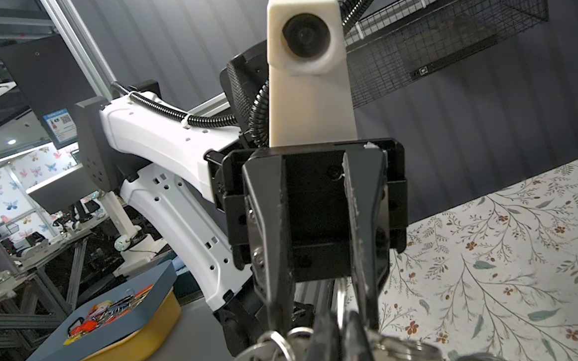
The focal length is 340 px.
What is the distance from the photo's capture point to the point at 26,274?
2.968 meters

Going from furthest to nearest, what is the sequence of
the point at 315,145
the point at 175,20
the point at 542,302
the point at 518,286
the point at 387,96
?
the point at 175,20
the point at 387,96
the point at 518,286
the point at 542,302
the point at 315,145

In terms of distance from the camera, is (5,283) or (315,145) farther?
(5,283)

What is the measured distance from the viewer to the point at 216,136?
36.7 centimetres

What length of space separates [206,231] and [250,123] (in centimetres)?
25.3

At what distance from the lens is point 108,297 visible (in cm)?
92.8

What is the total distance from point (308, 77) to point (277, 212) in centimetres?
7.6

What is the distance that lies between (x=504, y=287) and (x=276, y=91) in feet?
1.366

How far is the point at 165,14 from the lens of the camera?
2.284 feet

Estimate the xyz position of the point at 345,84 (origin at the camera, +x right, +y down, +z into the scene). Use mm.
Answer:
(32, -51, 182)

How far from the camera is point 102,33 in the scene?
739mm

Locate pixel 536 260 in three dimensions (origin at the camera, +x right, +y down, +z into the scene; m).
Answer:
(0.337, 0.102, 0.423)

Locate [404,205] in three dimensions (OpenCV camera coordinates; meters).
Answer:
(0.069, 0.013, 0.193)

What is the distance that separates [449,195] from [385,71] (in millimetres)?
300

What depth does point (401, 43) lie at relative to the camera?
593 mm

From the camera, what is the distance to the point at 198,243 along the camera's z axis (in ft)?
1.556

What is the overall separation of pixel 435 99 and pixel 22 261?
3563 millimetres

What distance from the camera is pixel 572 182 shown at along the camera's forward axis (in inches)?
19.67

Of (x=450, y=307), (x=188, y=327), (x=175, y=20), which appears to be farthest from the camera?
(x=188, y=327)

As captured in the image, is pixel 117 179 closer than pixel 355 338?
No

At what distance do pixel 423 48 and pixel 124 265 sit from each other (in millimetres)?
1275

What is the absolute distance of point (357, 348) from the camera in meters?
0.081

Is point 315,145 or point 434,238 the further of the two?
point 434,238
